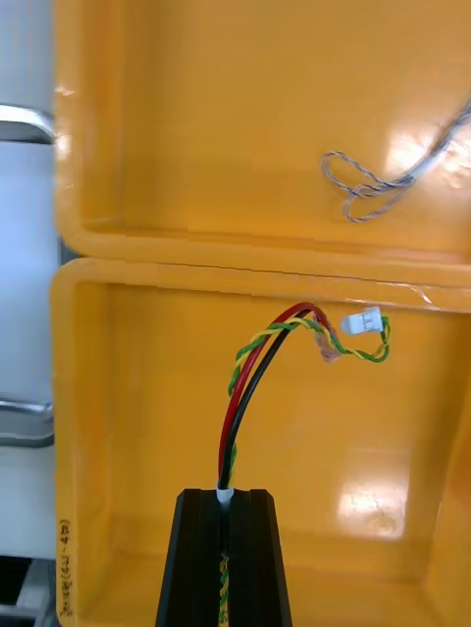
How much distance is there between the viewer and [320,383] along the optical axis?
12.81 inches

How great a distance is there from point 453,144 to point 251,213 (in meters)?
0.16

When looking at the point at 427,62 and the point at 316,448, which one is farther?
the point at 316,448

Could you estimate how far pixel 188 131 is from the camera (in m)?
0.28

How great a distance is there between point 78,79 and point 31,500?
35.4 centimetres

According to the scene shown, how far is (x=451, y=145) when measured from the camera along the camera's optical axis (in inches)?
11.12

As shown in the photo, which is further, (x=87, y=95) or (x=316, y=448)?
(x=316, y=448)

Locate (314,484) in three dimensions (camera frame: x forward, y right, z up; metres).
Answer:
(0.346, 0.078, -0.154)

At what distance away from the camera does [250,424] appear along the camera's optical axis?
0.33 m

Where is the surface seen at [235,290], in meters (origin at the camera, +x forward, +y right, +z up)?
(0.245, 0.006, 0.014)

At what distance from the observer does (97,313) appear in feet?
0.94

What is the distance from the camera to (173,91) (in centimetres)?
27.9

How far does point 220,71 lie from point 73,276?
179mm

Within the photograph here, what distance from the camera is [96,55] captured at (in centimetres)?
23.7

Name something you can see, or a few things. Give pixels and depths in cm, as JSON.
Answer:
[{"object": "yellow bin", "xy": [119, 412], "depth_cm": 33.5}]

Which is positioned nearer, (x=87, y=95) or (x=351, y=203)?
(x=87, y=95)

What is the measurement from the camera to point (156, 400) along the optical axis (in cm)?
33.2

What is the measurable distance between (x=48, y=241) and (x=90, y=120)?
10.6 cm
